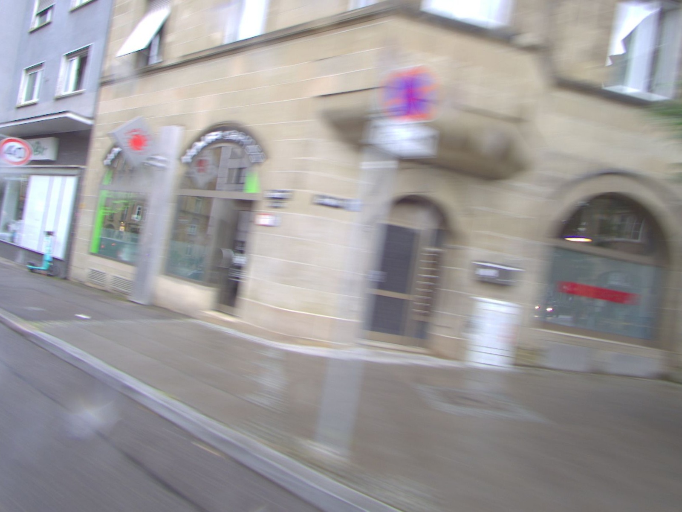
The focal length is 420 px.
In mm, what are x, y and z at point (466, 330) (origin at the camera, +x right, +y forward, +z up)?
(2175, 7280, -1246)

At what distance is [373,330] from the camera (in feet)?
24.5

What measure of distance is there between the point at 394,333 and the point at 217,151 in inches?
200

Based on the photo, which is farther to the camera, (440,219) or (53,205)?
(53,205)

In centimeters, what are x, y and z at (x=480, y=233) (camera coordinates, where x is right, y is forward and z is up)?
(244, 734, 37)

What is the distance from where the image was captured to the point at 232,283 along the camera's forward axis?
8.81 meters

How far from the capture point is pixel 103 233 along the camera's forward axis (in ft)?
35.8

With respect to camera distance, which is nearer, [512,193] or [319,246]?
[319,246]

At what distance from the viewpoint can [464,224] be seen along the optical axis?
730cm

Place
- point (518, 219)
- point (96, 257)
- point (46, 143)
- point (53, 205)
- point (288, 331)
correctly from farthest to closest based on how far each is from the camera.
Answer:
point (46, 143), point (53, 205), point (96, 257), point (518, 219), point (288, 331)

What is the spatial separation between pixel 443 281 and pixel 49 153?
43.9 ft

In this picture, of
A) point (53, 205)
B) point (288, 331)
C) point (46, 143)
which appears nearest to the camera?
point (288, 331)

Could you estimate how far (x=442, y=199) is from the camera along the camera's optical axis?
23.8 ft

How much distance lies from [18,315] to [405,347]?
245 inches

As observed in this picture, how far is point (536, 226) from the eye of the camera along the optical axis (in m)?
7.48

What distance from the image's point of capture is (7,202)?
18459mm

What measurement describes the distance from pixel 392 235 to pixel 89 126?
9814mm

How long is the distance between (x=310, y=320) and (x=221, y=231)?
285 cm

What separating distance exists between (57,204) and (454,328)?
1215cm

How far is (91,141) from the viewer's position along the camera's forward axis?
1203 centimetres

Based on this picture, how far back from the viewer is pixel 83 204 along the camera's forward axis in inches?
461

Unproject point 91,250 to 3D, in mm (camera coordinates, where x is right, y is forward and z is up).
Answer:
(-6581, 11104, 136)

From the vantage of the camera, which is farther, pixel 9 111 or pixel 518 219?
pixel 9 111
